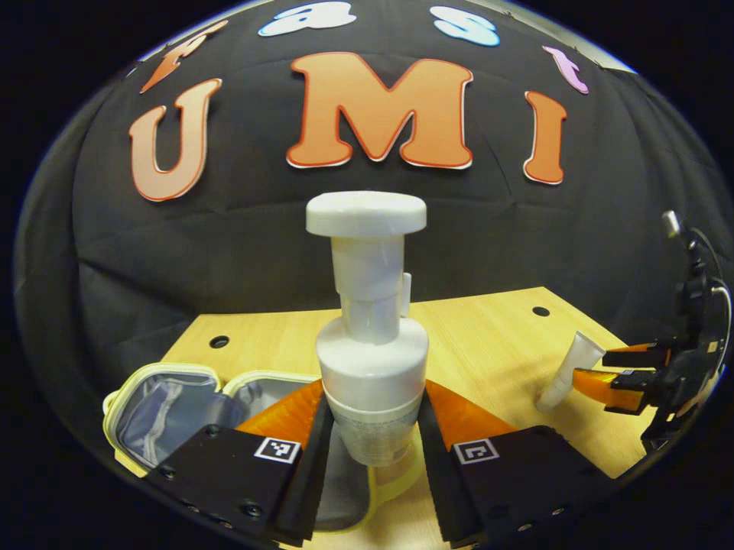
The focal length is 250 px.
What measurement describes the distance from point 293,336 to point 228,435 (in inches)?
21.00

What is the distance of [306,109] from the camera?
35.0 cm

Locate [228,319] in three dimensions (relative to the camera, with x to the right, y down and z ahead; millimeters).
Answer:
(-408, 147, 629)

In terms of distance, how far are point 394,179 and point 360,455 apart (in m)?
0.497

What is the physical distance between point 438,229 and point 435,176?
14.1 centimetres

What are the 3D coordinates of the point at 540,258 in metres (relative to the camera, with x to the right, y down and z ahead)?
(0.523, -0.059, 0.602)

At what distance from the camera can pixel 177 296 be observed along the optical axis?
575mm

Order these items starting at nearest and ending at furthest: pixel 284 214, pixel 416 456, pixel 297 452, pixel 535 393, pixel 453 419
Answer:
pixel 297 452
pixel 453 419
pixel 416 456
pixel 535 393
pixel 284 214

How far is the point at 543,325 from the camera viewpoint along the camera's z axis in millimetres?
509

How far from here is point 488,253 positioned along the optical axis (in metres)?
0.581

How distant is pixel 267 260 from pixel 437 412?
1.778ft

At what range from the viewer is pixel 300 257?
0.552m

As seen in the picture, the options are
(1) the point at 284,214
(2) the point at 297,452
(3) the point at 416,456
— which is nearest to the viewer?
(2) the point at 297,452

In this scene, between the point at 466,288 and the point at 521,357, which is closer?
the point at 521,357

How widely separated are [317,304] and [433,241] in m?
0.350

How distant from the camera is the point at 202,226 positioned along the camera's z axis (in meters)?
0.473

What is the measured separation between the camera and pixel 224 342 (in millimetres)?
531

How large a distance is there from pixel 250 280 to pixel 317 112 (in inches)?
18.55

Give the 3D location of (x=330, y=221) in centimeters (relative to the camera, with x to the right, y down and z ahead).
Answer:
(-1.1, -1.8, 7.2)

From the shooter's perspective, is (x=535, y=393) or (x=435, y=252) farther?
(x=435, y=252)

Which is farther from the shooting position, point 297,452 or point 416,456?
point 416,456

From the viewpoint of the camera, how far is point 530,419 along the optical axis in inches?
11.17

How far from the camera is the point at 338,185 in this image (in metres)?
0.456
